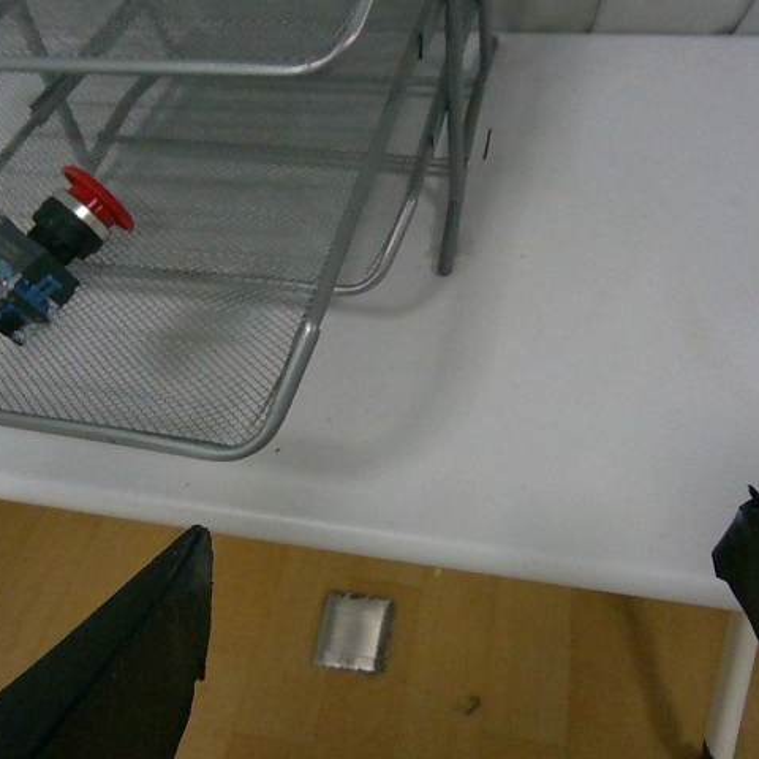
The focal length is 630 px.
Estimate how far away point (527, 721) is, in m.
0.937
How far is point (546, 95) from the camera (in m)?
0.495
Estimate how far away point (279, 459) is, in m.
0.331
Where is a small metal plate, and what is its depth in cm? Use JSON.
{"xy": [353, 641], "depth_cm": 103.2}
